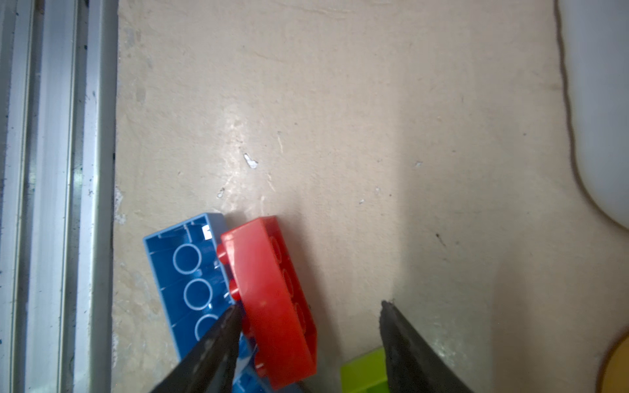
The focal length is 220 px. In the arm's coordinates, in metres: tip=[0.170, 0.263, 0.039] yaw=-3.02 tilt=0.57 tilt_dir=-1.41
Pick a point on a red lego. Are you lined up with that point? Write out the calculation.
Red lego: at (265, 285)
Spot straight below the gripper: (309, 297)
Gap right in the picture: about -0.020 m
Gap up in the picture: about 0.013 m
Picture right, in the arm's axes = (cos(yaw), sin(yaw)) = (cos(-3.02), sin(-3.02)) = (-0.993, -0.121)
Picture up, in the arm's axes = (-sin(yaw), cos(yaw)) = (0.121, -0.993)
Move = gap right * picture right + gap up * picture up = -0.020 * (-0.993, -0.121) + 0.013 * (0.121, -0.993) = (0.021, -0.010) m
New position = tip + move = (0.170, 0.263) + (0.021, -0.010) = (0.191, 0.253) m
Distance to move = sqrt(0.021^2 + (-0.010)^2) = 0.023 m
Lined up (within 0.02 m)? 0.023 >= 0.02, so no
